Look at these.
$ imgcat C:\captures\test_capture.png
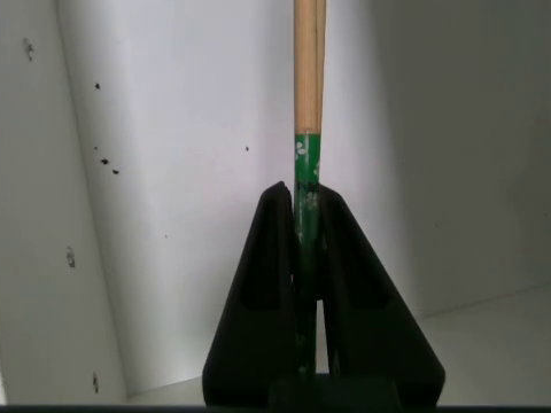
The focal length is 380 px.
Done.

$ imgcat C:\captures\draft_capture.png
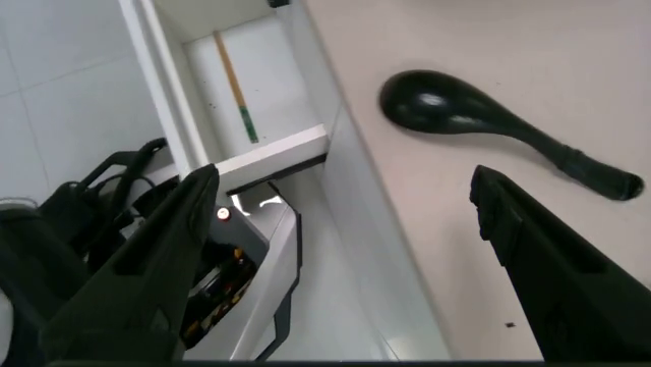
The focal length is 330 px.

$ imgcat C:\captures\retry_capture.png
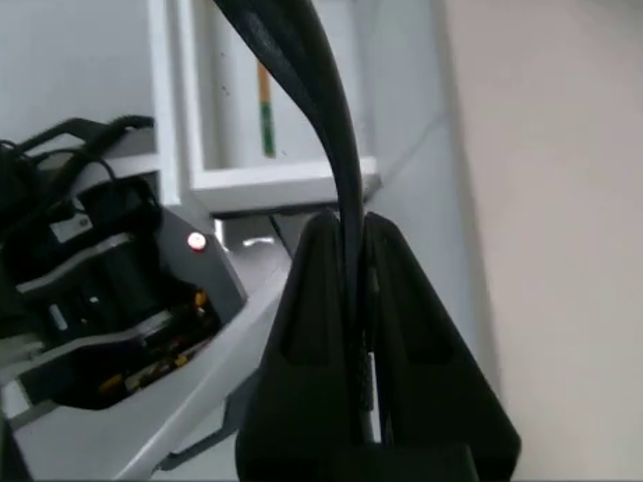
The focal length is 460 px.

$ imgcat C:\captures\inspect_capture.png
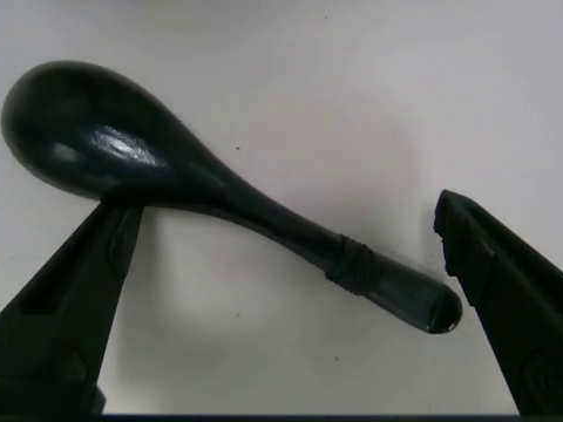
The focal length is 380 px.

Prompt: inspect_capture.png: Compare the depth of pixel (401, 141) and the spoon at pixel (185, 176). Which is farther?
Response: pixel (401, 141)

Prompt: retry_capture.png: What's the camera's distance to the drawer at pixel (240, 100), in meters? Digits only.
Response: 0.603

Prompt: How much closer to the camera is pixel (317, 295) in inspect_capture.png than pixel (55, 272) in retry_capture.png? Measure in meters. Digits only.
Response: 0.568

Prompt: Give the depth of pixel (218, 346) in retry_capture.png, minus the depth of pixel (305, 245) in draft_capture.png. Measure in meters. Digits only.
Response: -0.225

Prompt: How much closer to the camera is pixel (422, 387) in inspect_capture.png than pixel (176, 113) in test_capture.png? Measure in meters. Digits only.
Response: 0.093

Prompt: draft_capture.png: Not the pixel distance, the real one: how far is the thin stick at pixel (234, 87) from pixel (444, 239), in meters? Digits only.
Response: 0.531

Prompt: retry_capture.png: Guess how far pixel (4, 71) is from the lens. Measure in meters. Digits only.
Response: 0.958

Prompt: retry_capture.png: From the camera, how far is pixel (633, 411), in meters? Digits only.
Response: 0.158

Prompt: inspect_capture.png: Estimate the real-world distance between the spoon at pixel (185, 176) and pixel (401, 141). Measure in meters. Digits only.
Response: 0.067

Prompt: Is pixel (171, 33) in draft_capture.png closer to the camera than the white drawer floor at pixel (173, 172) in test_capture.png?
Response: nope

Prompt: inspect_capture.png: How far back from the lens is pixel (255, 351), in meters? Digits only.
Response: 0.112

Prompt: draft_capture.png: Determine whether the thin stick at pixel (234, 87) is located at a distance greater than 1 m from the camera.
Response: nope

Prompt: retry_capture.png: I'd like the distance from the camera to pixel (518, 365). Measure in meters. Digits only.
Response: 0.158

